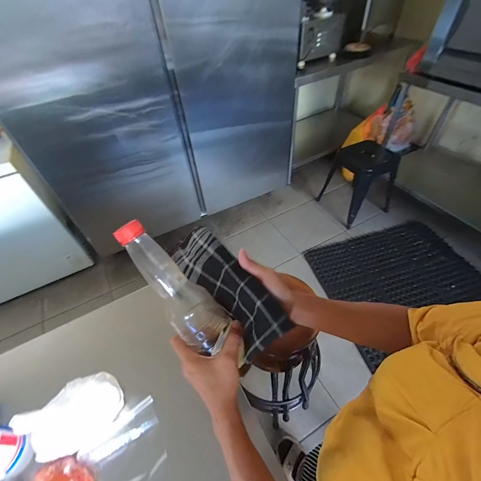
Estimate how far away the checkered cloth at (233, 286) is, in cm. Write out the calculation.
Endpoints: (190, 232), (271, 343)
Real span ≈ 19.8 cm
Span in pixels = √((271 - 190)² + (343 - 232)²) = 137 px
Focal length ≈ 250 px
Distance = focal length × real span / span in pixels = 250 × 19.8 / 137 = 36.1 cm
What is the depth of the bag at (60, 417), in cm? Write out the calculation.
Endpoints: (30, 442), (121, 388)
Real span ≈ 17.5 cm
Span in pixels = √((121 - 30)² + (442 - 388)²) = 106 px
Distance = focal length × real span / span in pixels = 250 × 17.5 / 106 = 41.3 cm
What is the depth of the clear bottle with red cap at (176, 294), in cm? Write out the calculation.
Endpoints: (116, 230), (222, 345)
Real span ≈ 21.0 cm
Span in pixels = √((222 - 116)² + (345 - 230)²) = 156 px
Distance = focal length × real span / span in pixels = 250 × 21.0 / 156 = 33.7 cm
